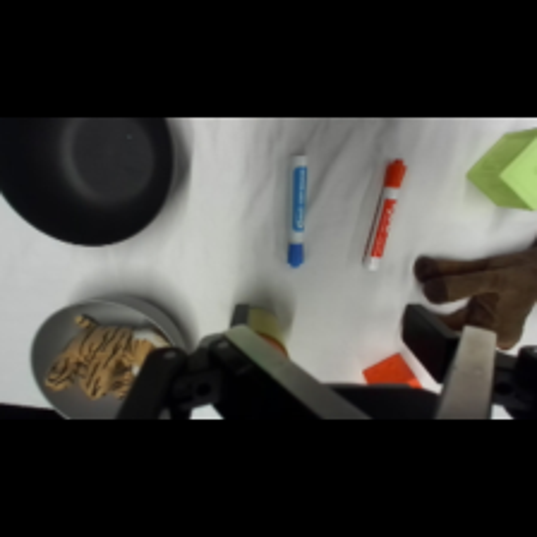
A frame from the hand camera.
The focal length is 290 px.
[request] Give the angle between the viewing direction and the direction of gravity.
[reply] 15 deg
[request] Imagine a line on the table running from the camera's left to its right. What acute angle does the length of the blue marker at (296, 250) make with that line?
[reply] 89 deg
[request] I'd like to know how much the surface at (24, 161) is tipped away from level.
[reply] 64 deg
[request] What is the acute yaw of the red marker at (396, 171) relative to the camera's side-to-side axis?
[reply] 80 deg
